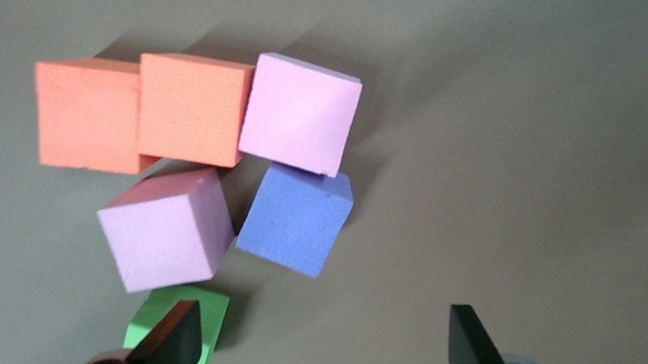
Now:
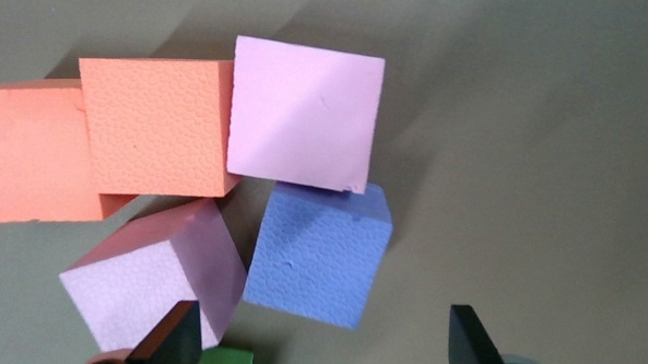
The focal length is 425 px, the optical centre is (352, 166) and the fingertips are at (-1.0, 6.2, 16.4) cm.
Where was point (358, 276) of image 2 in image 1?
[323, 237]
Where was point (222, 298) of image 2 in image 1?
[217, 244]
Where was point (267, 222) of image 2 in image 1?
[262, 190]
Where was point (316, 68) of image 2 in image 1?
[313, 82]
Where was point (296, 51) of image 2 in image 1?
[301, 68]
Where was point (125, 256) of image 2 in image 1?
[150, 203]
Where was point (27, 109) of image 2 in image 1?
[96, 84]
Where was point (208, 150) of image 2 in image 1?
[227, 132]
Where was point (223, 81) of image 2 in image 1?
[245, 84]
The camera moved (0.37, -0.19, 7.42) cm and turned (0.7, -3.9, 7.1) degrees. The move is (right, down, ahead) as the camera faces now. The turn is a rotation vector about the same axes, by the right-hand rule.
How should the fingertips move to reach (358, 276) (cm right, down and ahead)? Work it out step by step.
Same point in image 1: (323, 237)
Lens distortion: small
Without the rotation = (323, 237) rotated by (-0.7, 3.9, -7.1) degrees = (361, 243)
Parallax in y = 243 − 276 = -33 px
Pixels from centre = 243 − 166 = 77 px
Depth = (focal length × move down − pixels from centre × move ahead) ÷ parallax = (425 × (-0.19) − 77 × 7.42) ÷ (-33) = (-80.75 − 571.34) ÷ (-33) = -652.09 ÷ (-33) = 19.8 cm
Right of the camera = (x − centre x) × depth ÷ focal length = (358 − 352) × 19.8 ÷ 425 = 0.3 cm
Down from the camera = (y − centre y) × depth ÷ focal length = (276 − 166) × 19.8 ÷ 425 = 5.1 cm
From the fingertips = (right, down, depth) − fingertips = (0.3, 5.1, 19.8) − (-1.0, 6.2, 16.4) = (1.3, -1.1, 3.4) cm
Between the fingers? no
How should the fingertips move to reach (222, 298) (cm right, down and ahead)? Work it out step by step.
Same point in image 1: (217, 244)
Lens distortion: small
Without the rotation = (217, 244) rotated by (-0.7, 3.9, -7.1) degrees = (259, 262)
Parallax in x = 259 − 222 = 37 px
Pixels from centre = 259 − 352 = -93 px
Depth = (focal length × move right − pixels from centre × move ahead) ÷ parallax = (425 × 0.37 − (-93) × 7.42) ÷ 37 = (157.25 − (-690.06)) ÷ 37 = 847.31 ÷ 37 = 22.9 cm
Right of the camera = (x − centre x) × depth ÷ focal length = (222 − 352) × 22.9 ÷ 425 = -7.0 cm
Down from the camera = (y − centre y) × depth ÷ focal length = (298 − 166) × 22.9 ÷ 425 = 7.1 cm
From the fingertips = (right, down, depth) − fingertips = (-7.0, 7.1, 22.9) − (-1.0, 6.2, 16.4) = (-6.0, 0.9, 6.5) cm
Between the fingers? no
